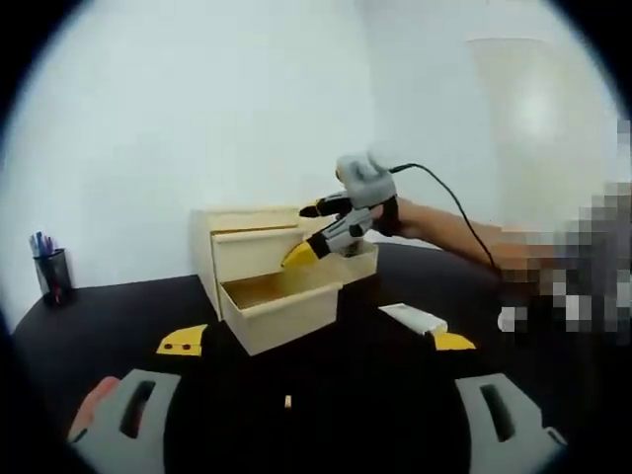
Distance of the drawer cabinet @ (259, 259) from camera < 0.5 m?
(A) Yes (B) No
A
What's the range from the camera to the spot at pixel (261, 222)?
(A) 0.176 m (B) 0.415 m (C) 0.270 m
C
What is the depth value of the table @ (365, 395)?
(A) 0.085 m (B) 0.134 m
B
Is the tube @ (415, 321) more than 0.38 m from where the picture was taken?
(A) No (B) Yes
A
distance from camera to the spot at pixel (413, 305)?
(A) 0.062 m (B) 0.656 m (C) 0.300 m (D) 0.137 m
C
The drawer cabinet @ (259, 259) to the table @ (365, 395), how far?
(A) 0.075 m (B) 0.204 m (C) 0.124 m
B
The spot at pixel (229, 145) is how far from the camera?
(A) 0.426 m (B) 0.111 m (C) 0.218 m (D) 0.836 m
A
